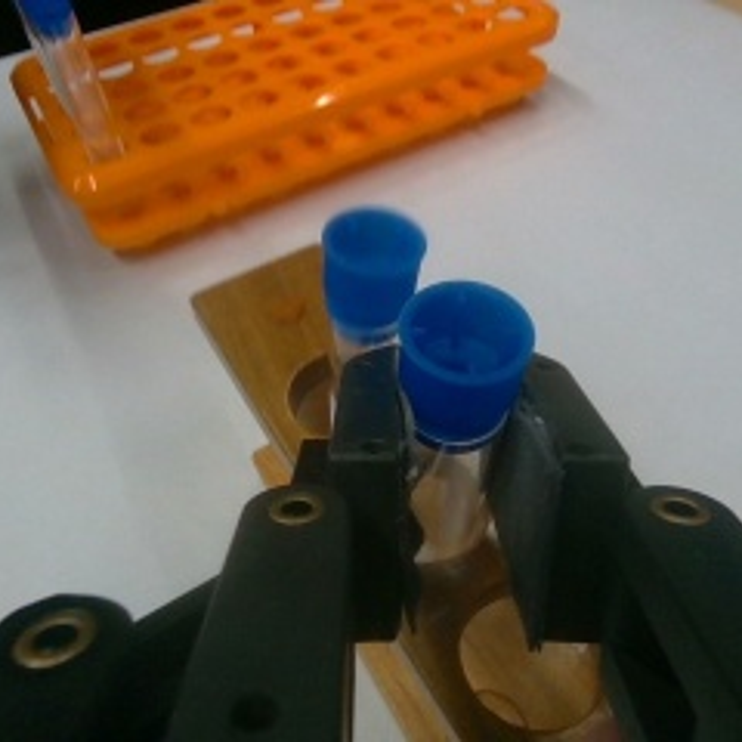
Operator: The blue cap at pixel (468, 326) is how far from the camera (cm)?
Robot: Roughly 7.6 cm
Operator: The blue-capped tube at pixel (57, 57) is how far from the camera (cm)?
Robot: Roughly 23.1 cm
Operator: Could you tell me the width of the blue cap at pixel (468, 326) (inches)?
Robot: Roughly 0.5 in
